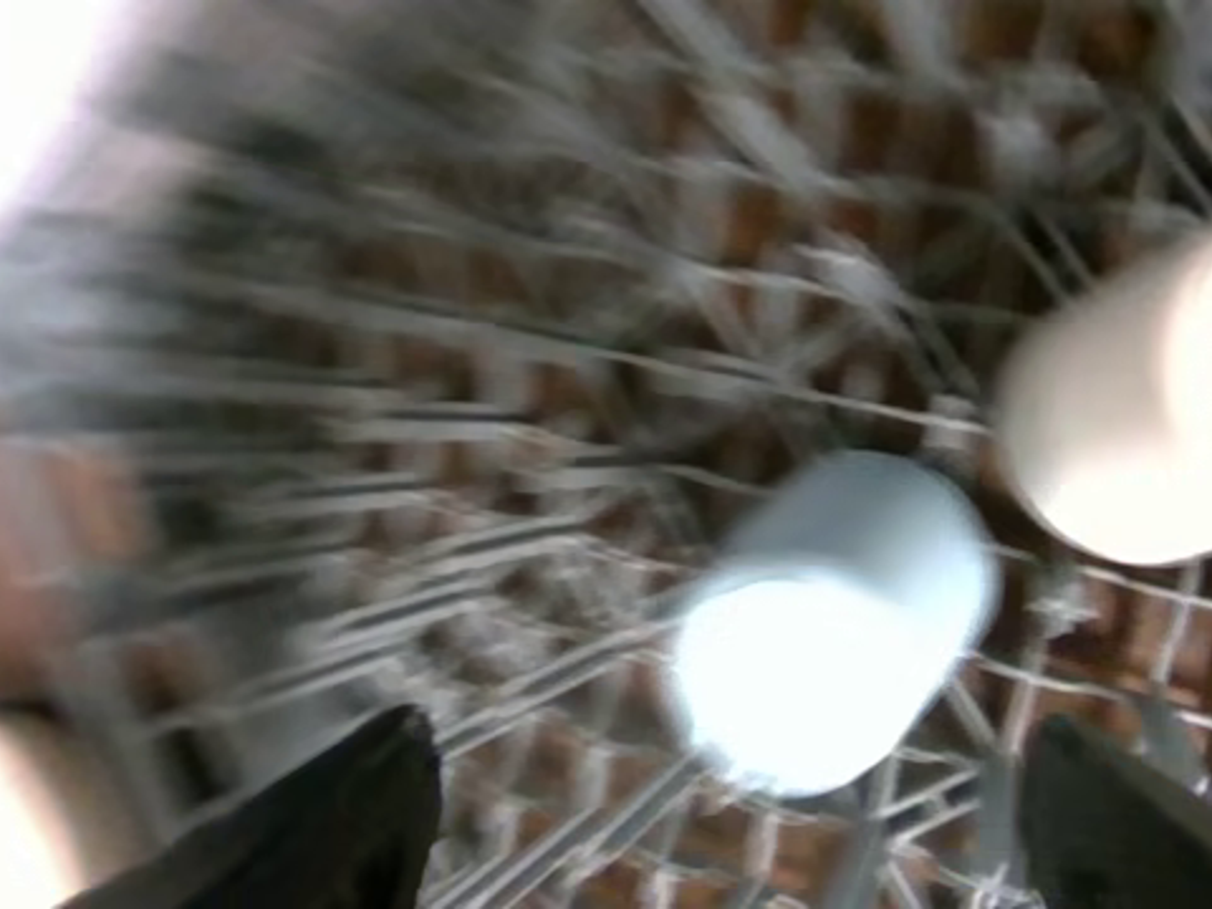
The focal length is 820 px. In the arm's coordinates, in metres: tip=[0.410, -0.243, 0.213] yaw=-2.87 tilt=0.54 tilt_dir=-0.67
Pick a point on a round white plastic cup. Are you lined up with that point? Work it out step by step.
Round white plastic cup: pixel (842, 607)
Spot straight below the gripper: (868, 614)
Error right in the picture ≈ -0.006 m
Error up in the picture ≈ 0.002 m
Picture right, in the arm's axes = (cos(yaw), sin(yaw)) = (cos(-2.87), sin(-2.87)) = (-0.963, -0.268)
Picture up, in the arm's axes = (-sin(yaw), cos(yaw)) = (0.268, -0.963)
Move = error right × picture right + error up × picture up = -0.006 × (-0.963, -0.268) + 0.002 × (0.268, -0.963) = (0.006, 0.000) m
Target = tip + move = (0.410, -0.243) + (0.006, 0.000) = (0.416, -0.243) m
Distance to move = √(0.006² + 0.000²) = 0.006 m
Lined up (within 0.02 m)? 0.006 < 0.02, so yes
